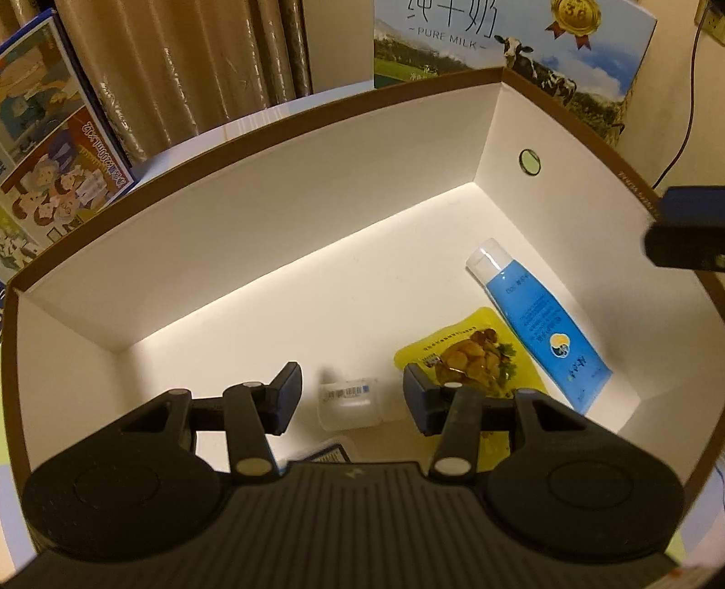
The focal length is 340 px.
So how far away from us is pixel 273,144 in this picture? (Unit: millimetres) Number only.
153
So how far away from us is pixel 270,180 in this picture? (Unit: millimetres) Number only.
170
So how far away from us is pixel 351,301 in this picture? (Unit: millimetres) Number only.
231
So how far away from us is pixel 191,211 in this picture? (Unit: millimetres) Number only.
157
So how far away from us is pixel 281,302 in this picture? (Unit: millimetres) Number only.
231
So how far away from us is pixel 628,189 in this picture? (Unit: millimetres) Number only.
146
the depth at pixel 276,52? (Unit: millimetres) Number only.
891
